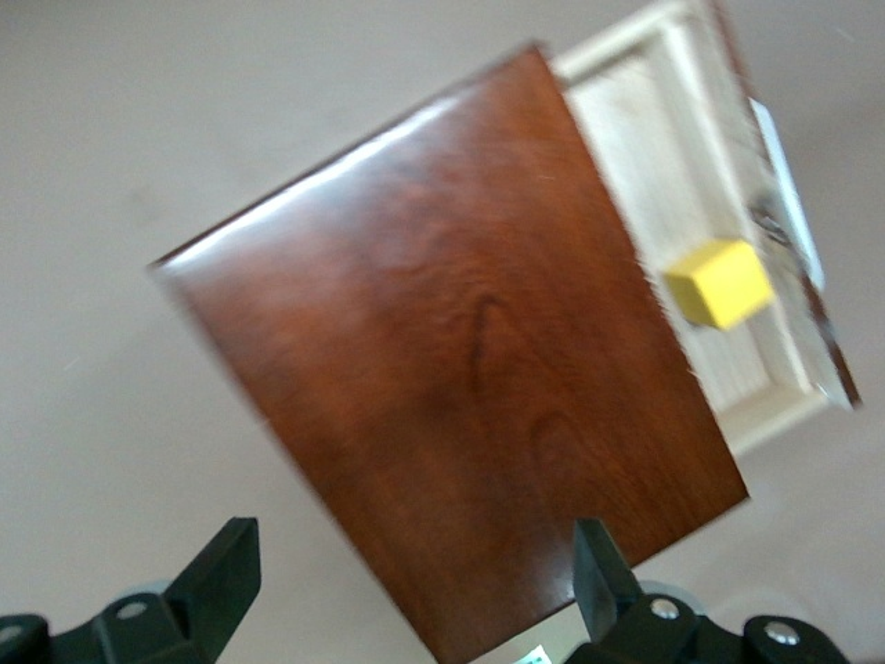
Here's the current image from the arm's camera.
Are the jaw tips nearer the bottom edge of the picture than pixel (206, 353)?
Yes.

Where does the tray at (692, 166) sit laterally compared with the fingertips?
Roughly 19.9 centimetres right for the tray at (692, 166).

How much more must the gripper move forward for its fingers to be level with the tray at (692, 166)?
26.3 centimetres.

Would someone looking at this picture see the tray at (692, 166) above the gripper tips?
Yes.

